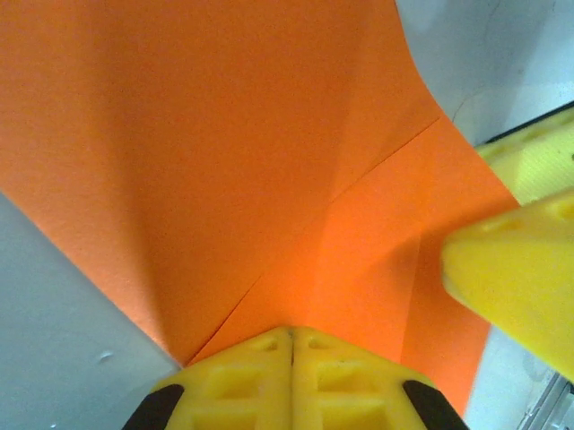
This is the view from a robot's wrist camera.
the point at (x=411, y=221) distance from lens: 114 mm.
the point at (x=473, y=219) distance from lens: 117 mm.
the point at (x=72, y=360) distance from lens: 64 mm.
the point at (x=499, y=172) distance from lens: 111 mm.
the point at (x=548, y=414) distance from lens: 272 mm.
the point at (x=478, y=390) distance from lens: 181 mm.
